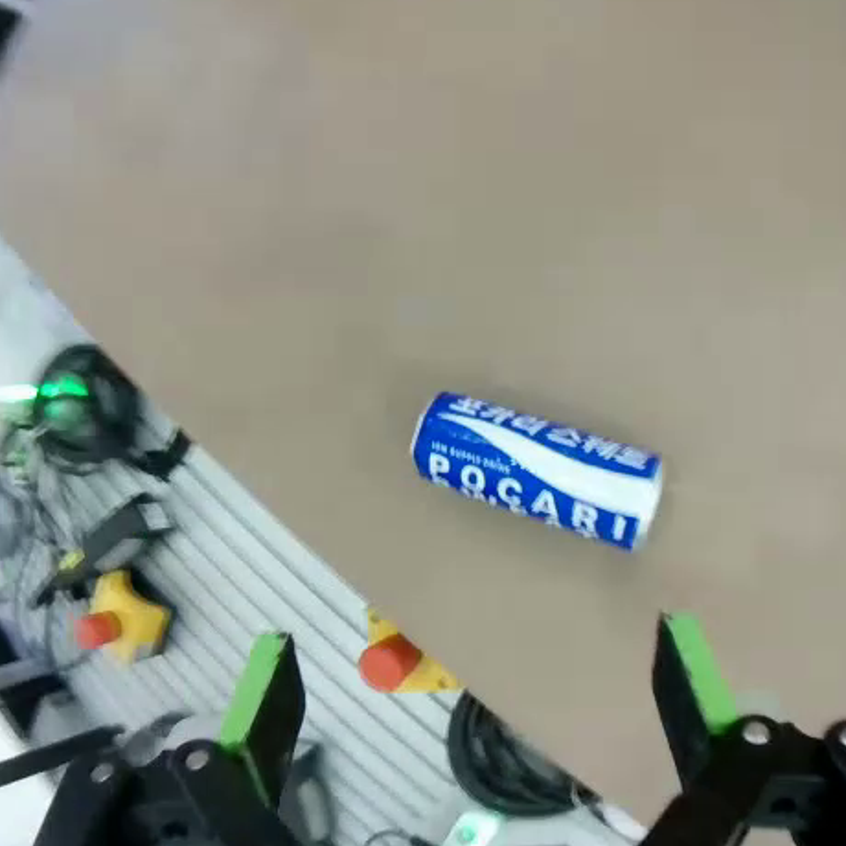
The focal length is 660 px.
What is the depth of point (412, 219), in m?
0.420
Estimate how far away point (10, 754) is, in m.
0.709
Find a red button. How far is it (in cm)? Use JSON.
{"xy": [388, 664], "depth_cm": 46.7}
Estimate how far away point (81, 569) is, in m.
0.683
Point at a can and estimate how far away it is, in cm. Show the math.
Pixel: (537, 471)
Edges: (417, 428), (656, 507)
Size in the image = √((656 - 417)² + (507 - 428)²) = 252 px
True size ≈ 13.7 cm
Depth = focal length × true size / size in the image = 660 × 13.7 / 252 = 35.9 cm
